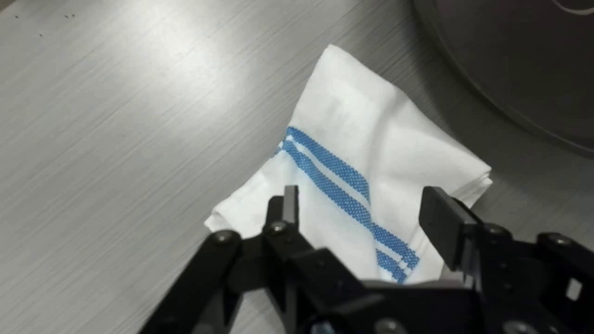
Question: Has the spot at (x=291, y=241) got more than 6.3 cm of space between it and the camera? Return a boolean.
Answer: true

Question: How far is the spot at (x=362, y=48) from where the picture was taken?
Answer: around 26.2 cm

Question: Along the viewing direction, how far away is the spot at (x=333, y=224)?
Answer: around 23.7 cm

